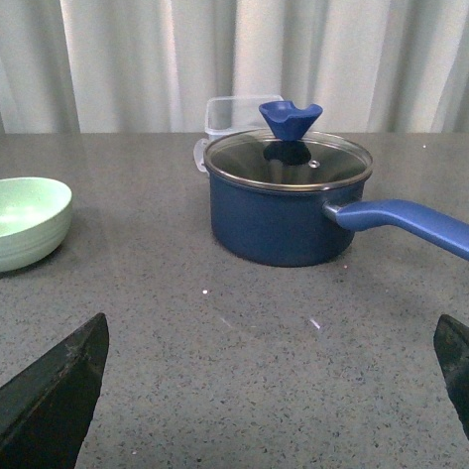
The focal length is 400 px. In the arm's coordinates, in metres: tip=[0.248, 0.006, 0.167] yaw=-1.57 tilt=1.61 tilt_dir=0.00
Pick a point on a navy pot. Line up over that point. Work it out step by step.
Navy pot: at (281, 216)
Where the gripper would land: below the image
Gap right in the image ~ 0.034 m
Gap up in the image ~ 0.240 m
Image right, in the arm's axes = (cos(yaw), sin(yaw)) = (cos(-1.57), sin(-1.57)) = (0.001, -1.000)
Image up, in the arm's axes = (-sin(yaw), cos(yaw)) = (1.000, 0.001)
Move = gap right * image right + gap up * image up = 0.034 * (0.001, -1.000) + 0.240 * (1.000, 0.001) = (0.240, -0.034) m
Target = tip + move = (0.248, 0.006) + (0.240, -0.034) = (0.488, -0.028) m
Length of the move = sqrt(0.240**2 + (-0.034)**2) = 0.242 m
Lined up before moving (within 0.02 m)? 0.242 >= 0.02, so no
